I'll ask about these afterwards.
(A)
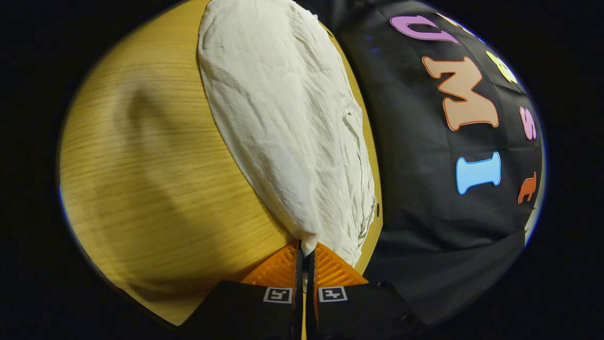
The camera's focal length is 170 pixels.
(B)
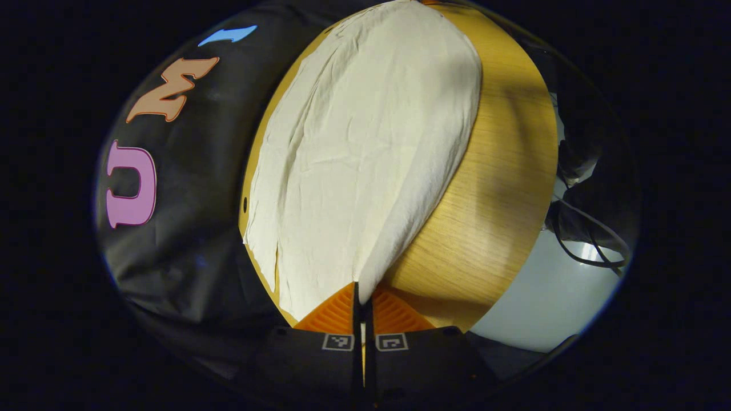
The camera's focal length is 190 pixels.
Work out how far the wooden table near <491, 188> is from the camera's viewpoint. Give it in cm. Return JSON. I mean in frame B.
{"value_cm": 8.0}
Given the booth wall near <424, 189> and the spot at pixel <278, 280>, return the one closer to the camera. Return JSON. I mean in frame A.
{"value": "spot at pixel <278, 280>"}
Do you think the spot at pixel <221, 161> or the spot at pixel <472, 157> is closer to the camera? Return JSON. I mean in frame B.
{"value": "spot at pixel <472, 157>"}
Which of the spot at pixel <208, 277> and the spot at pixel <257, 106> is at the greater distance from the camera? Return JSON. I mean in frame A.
{"value": "spot at pixel <257, 106>"}
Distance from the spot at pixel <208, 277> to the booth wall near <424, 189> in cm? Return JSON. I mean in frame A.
{"value_cm": 73.2}
